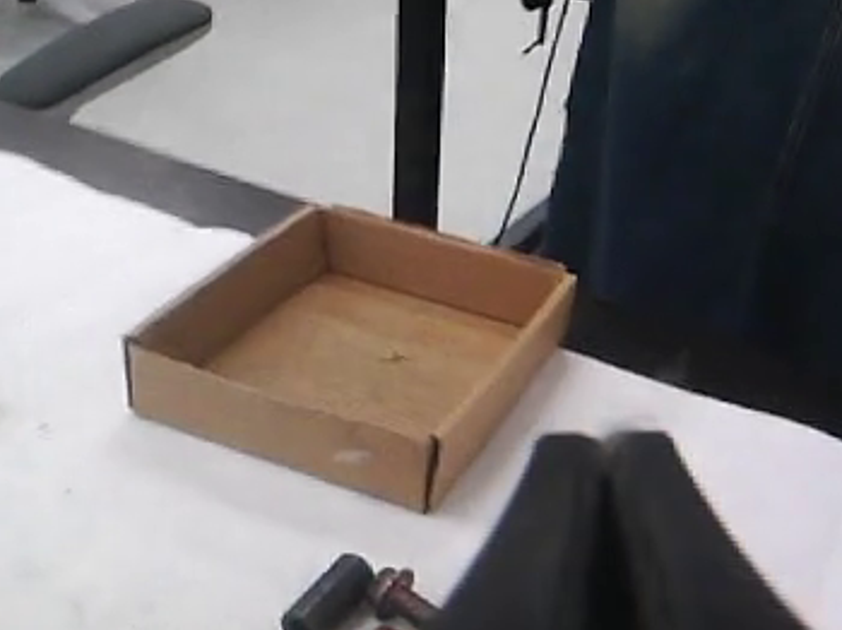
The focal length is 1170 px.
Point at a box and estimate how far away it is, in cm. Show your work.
Position in the image: (352, 352)
Edges: (194, 288), (519, 401)
Apparent size = √((519 − 194)² + (401 − 288)²) = 344 px
Actual size ≈ 16.1 cm
Distance = focal length × actual size ÷ apparent size = 1170 × 16.1 ÷ 344 = 54.8 cm
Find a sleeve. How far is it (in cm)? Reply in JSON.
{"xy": [328, 597], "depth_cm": 42.4}
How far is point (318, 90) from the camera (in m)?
2.779
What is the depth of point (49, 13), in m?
3.080
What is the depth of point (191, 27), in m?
1.227
